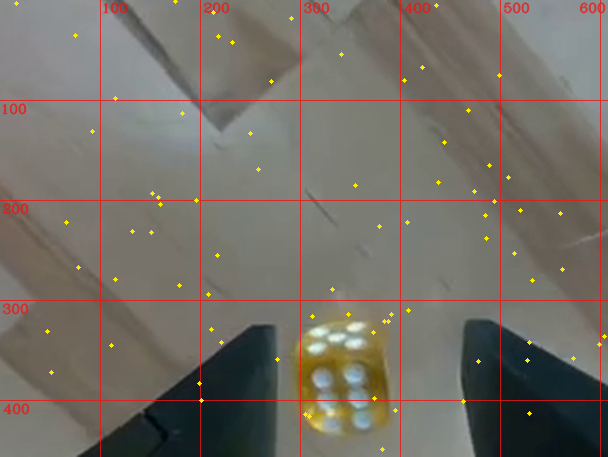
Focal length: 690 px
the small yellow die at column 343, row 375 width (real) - 1.5 centimeters
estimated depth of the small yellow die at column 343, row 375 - 10.9 centimeters
